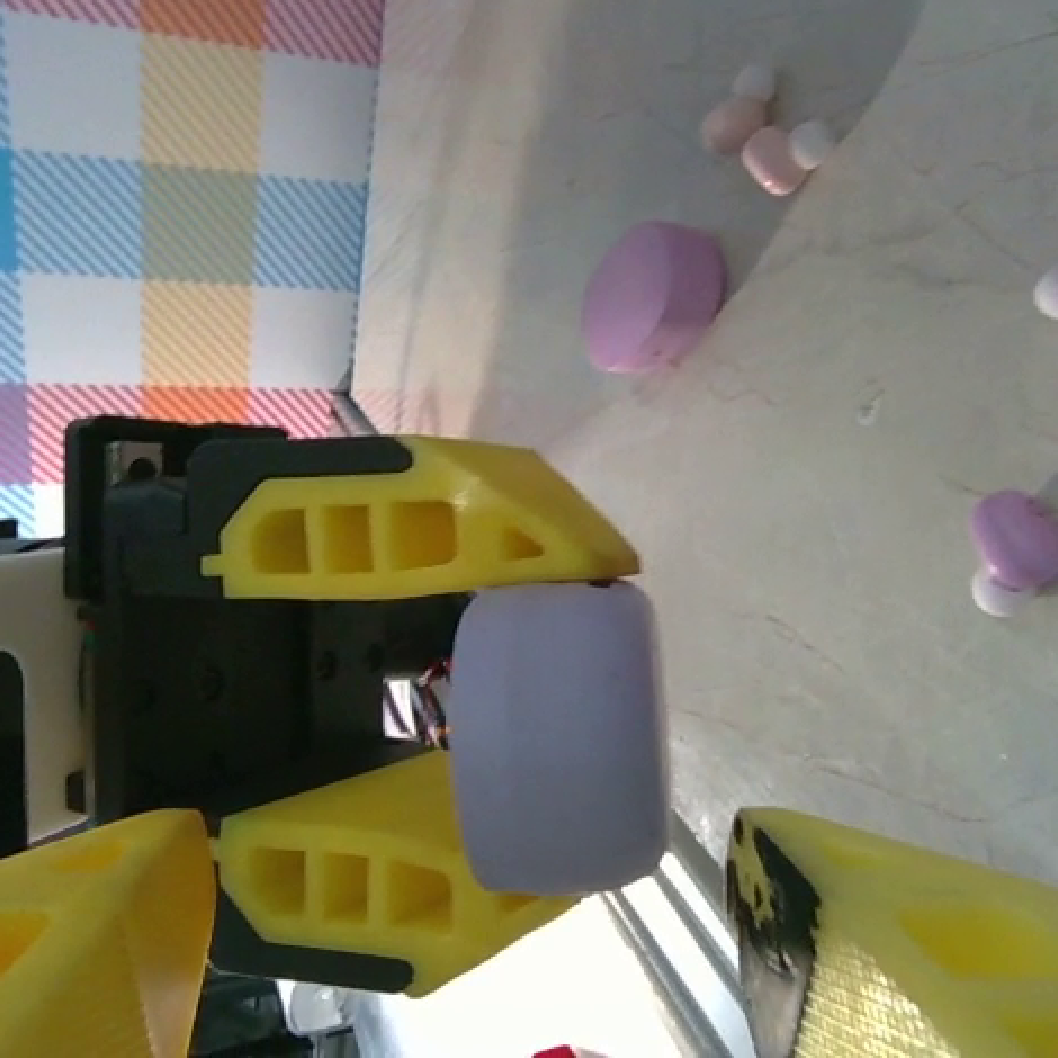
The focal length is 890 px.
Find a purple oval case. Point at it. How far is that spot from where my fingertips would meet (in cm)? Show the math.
Where the fingertips would meet: at (467, 854), depth ≈ 9.3 cm
Purple oval case: at (653, 296), depth ≈ 28.5 cm
Ahead = object depth − fingertip depth = 28.5 − 9.3 = 19.2 cm
Right of the fingertips ≈ 6.3 cm
Down from the fingertips ≈ -10.8 cm
Total distance = √(ahead² + right² + down²) = √(19.2² + 6.3² + (-10.8)²) = 22.9 cm
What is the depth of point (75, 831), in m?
0.165
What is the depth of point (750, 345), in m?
0.278
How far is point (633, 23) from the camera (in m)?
0.332
